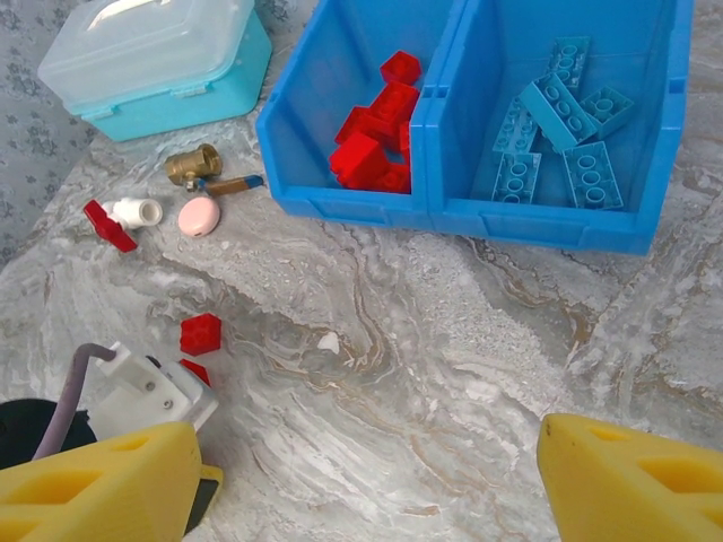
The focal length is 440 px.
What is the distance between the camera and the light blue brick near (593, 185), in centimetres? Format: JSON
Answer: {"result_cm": 33.8}
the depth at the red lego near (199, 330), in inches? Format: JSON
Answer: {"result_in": 16.3}
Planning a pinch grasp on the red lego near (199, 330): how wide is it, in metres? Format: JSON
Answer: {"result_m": 0.037}
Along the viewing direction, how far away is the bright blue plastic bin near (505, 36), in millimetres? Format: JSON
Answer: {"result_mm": 423}
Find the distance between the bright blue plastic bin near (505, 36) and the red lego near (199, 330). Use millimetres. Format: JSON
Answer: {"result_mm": 406}
